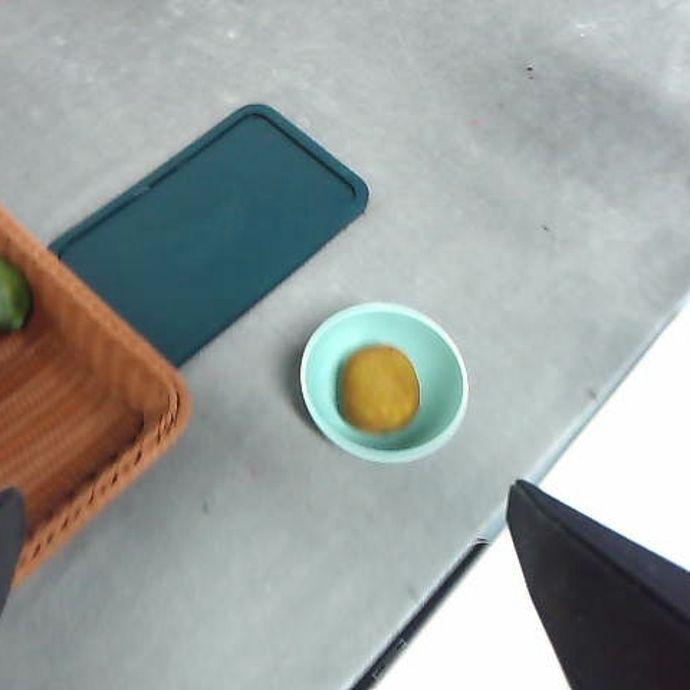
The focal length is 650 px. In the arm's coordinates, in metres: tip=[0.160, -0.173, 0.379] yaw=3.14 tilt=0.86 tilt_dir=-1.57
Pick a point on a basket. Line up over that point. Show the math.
Basket: pixel (88, 433)
Where the gripper would land: (275, 651)
Error right in the picture ~ -0.140 m
Error up in the picture ~ 0.149 m
Picture right, in the arm's axes = (cos(yaw), sin(yaw)) = (cos(3.14), sin(3.14)) = (-1.000, 0.002)
Picture up, in the arm's axes = (-sin(yaw), cos(yaw)) = (-0.002, -1.000)
Move = error right * picture right + error up * picture up = -0.140 * (-1.000, 0.002) + 0.149 * (-0.002, -1.000) = (0.140, -0.149) m
Goal = tip + move = (0.160, -0.173) + (0.140, -0.149) = (0.300, -0.322) m
Length of the move = sqrt(0.140**2 + (-0.149)**2) = 0.204 m
Already lined up (within 0.02 m)? 0.204 >= 0.02, so no
